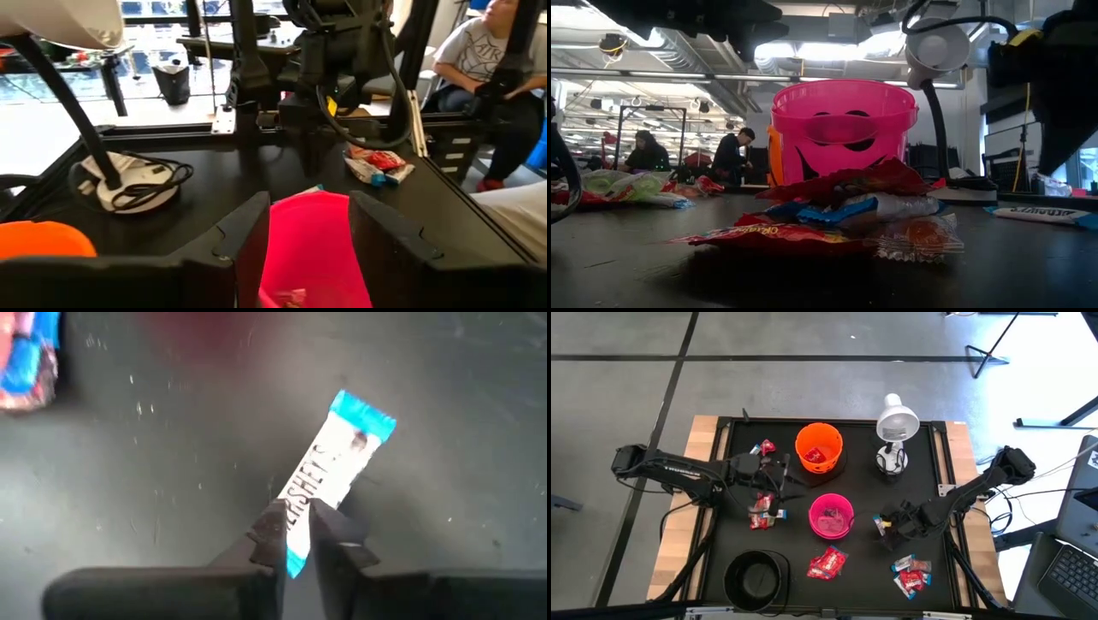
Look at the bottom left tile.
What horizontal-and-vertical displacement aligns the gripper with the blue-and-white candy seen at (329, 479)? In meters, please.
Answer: Shift it 0.010 meters right and 0.014 meters up.
